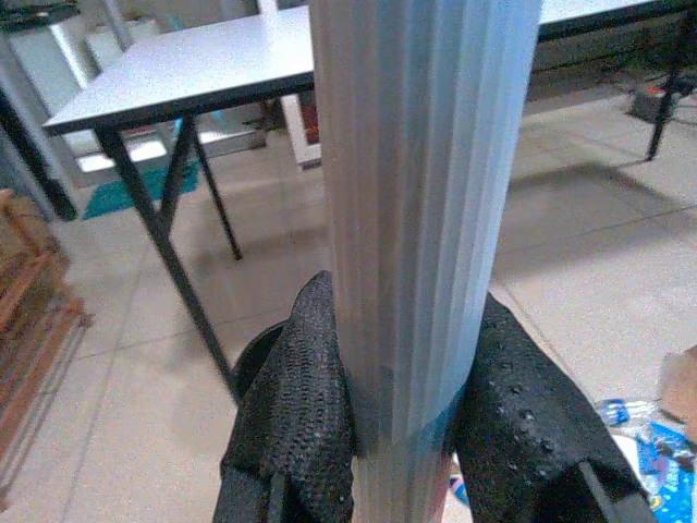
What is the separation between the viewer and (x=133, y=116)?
1.997 ft

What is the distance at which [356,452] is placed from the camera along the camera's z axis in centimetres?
7.7

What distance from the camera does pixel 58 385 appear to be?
115.7cm

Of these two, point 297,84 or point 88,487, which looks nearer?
point 297,84

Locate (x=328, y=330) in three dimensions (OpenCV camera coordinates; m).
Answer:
(-0.004, 0.011, 0.071)

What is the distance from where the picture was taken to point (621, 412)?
2.758 ft

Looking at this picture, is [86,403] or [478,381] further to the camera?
[86,403]

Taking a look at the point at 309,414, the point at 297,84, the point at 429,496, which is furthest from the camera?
the point at 297,84

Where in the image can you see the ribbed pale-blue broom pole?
[424, 218]

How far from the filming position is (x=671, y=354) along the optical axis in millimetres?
951

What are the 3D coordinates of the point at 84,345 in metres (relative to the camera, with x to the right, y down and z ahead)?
(-0.762, 0.241, 1.253)

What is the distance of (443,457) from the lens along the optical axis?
79mm

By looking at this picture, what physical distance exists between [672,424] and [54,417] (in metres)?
1.358

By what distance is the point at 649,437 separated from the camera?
0.822 metres

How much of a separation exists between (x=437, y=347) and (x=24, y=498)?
4.024ft

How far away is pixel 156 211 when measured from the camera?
74.7 cm

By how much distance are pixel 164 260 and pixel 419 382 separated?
2.620 feet

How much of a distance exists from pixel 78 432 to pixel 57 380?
0.207 m
